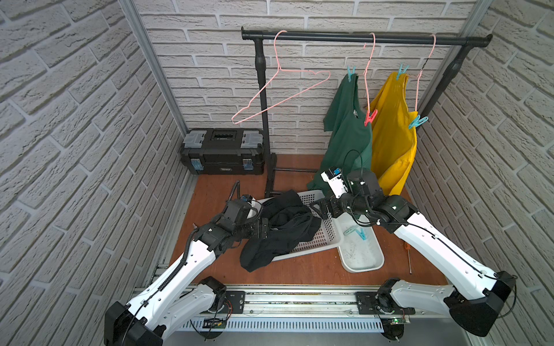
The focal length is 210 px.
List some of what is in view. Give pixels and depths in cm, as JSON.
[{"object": "red clothespin green shirt", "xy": [370, 118], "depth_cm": 57.2}, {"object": "green t-shirt", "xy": [347, 133], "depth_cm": 72.9}, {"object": "pink hanger of green shirt", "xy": [366, 82], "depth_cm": 61.3}, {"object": "black t-shirt", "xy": [286, 216], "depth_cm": 88.5}, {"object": "teal clothespin lower black shirt", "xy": [360, 231], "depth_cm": 93.3}, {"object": "pink hanger of yellow shirt", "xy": [417, 85], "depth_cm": 61.3}]
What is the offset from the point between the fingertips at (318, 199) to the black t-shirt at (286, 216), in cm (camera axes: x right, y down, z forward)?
-11.2, 9.0, 16.3
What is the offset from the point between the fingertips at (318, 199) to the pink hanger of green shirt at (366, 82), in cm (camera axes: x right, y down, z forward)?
12.1, -35.6, -10.9
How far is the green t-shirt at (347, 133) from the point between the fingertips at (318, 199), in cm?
25.3
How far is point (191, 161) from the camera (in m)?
1.024
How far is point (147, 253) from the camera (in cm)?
85.2
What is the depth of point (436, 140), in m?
0.928
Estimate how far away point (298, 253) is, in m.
0.771
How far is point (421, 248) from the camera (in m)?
0.463
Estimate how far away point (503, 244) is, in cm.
64.3
